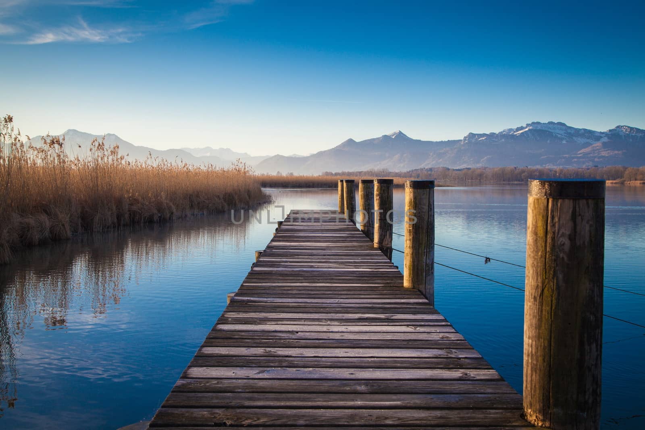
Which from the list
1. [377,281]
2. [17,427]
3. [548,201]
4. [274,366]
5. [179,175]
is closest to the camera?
[548,201]

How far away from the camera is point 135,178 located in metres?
12.0

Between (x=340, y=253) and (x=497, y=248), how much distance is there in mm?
5192

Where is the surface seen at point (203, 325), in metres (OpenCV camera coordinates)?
(-1.21, 1.12, 4.45)

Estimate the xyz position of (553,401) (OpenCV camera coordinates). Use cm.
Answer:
(86, 70, 164)

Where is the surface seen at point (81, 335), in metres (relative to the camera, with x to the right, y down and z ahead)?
(-2.21, 1.11, 4.04)

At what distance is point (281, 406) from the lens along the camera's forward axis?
1795mm

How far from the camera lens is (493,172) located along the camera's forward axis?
5850 centimetres

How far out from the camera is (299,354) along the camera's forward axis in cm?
233

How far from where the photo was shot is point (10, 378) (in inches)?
123

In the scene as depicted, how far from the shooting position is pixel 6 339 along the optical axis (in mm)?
3885

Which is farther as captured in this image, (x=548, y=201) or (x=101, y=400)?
(x=101, y=400)

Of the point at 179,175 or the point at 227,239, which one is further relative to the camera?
the point at 179,175

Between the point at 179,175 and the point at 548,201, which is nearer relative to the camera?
the point at 548,201

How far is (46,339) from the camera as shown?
3900 mm

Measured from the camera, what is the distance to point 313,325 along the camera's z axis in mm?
2814

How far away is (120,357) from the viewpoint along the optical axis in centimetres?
361

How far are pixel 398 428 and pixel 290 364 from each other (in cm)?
69

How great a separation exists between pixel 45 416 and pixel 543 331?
283 centimetres

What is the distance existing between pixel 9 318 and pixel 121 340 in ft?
4.57

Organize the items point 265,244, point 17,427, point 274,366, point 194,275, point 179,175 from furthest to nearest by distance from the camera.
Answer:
point 179,175, point 265,244, point 194,275, point 17,427, point 274,366

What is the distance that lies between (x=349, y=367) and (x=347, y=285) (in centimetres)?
180

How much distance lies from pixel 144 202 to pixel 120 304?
23.6ft
